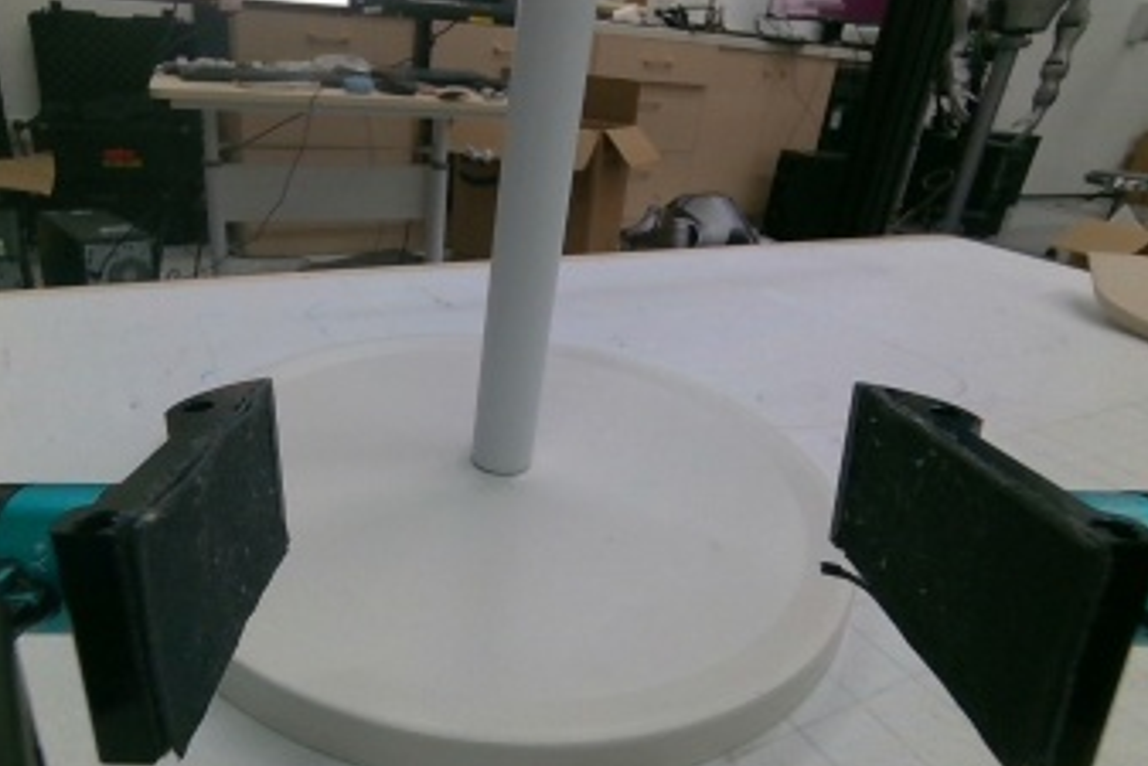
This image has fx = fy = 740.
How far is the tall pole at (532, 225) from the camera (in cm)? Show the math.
True size ≈ 1.7 cm
Edge pixels: (499, 221), (563, 230)
Size in the image = √((563 - 499)² + (230 - 221)²) = 65 px
Distance from the camera = focal length · true size / size in the image = 740 · 1.7 / 65 = 19.4 cm
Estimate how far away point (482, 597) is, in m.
0.18
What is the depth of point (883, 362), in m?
0.37
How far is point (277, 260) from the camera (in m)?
2.56
